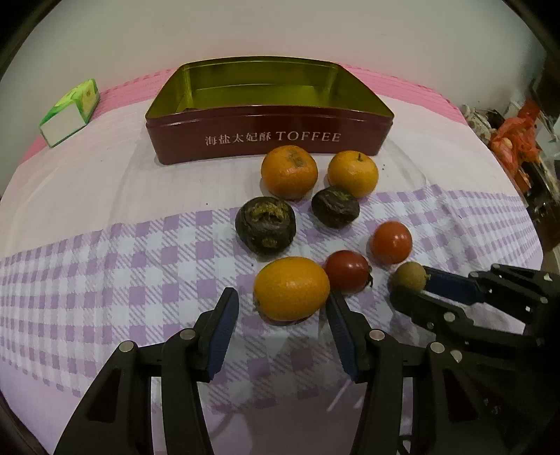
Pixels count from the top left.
Q: Along the viewing direction, how far away is the spot at (251, 334)? [inches]
A: 4.6
Q: distance from camera to the spot at (388, 308)? [inches]
A: 5.2
Q: How far are the spot at (326, 113) and the spot at (413, 289) from each other? [inches]
A: 6.0
Q: is the camera less than 10 in away from the spot at (326, 113)
A: Yep.
Q: How far into the scene is the spot at (237, 175), counting from the camera? [inches]
A: 6.9
Q: At what distance from the camera does the spot at (398, 353) appear? [inches]
A: 2.5
Q: Depth of the spot at (413, 289) from the viewer? [inches]
A: 4.8
Q: Estimate the distance between the camera and the spot at (417, 290). [inches]
A: 4.8
